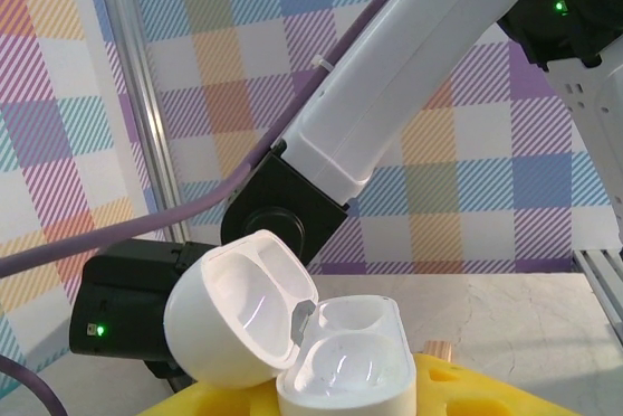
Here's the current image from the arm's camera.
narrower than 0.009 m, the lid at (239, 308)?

no

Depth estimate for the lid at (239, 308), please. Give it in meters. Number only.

0.071

